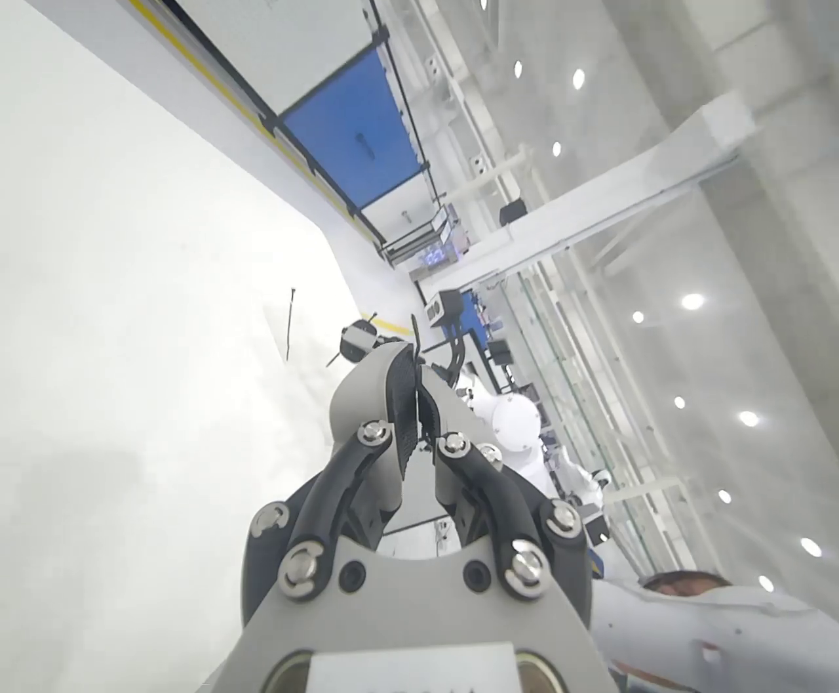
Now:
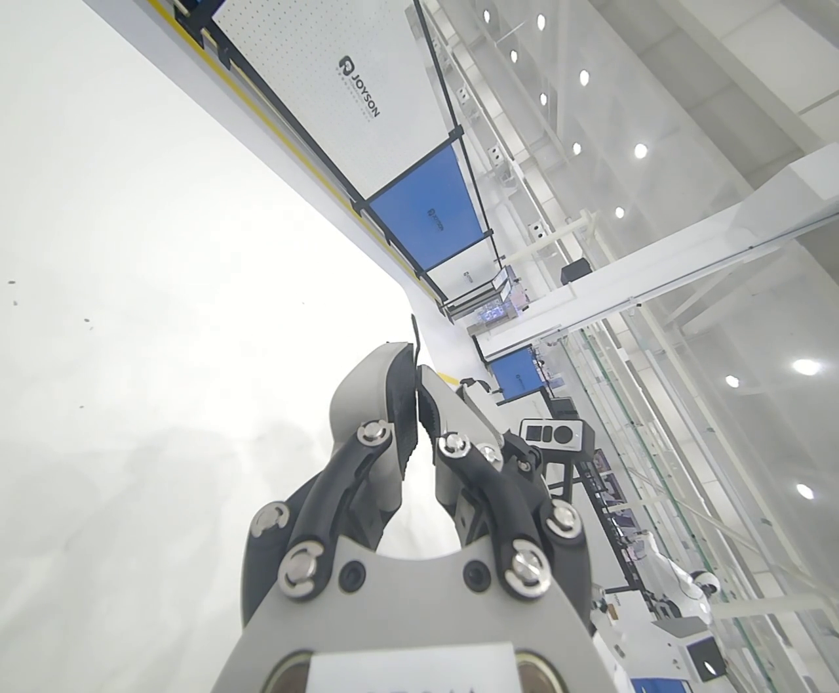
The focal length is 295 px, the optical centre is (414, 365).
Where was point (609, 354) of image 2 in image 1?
[542, 296]
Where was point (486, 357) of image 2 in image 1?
[429, 303]
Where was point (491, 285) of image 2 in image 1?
[431, 226]
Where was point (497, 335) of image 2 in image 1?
[439, 280]
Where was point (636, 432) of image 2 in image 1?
[560, 365]
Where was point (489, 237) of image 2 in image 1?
[426, 171]
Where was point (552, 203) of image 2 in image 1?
[493, 133]
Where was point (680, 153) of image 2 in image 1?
[613, 87]
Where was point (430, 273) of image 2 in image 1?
[365, 211]
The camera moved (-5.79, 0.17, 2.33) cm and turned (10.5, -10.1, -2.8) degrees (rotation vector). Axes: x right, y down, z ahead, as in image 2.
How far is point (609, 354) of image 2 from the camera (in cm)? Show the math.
Same point in image 1: (542, 296)
Lens distortion: small
Without the rotation = (542, 296) rotated by (-10.5, 10.1, 2.8) degrees = (608, 355)
Parallax in x = 608 − 609 = -1 px, too small to triangulate
Estimated depth ≈ 498.6 cm
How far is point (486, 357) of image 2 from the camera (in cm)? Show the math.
Same point in image 1: (429, 303)
Lens distortion: small
Without the rotation = (429, 303) rotated by (-10.5, 10.1, 2.8) degrees = (483, 359)
Parallax in x = 483 − 486 = -3 px, too small to triangulate
Estimated depth ≈ 443.1 cm
